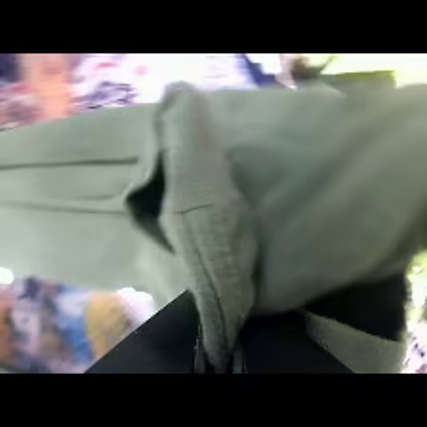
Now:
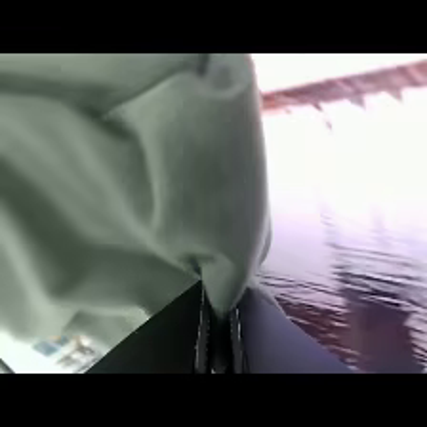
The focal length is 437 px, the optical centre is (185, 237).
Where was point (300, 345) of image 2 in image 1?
on the gripper
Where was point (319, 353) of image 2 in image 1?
on the gripper
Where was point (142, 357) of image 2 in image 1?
on the gripper
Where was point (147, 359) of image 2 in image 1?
on the gripper
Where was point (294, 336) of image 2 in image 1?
on the gripper
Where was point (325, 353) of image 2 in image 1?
on the gripper
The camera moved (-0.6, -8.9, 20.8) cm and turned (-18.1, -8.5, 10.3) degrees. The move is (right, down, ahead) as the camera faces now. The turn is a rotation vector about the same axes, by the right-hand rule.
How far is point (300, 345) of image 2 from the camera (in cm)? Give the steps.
Same point in image 1: it moves with the camera, so can't triangulate
Estimated depth ≈ 11.6 cm
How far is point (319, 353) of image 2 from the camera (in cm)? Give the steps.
Same point in image 1: it moves with the camera, so can't triangulate
Estimated depth ≈ 11.1 cm
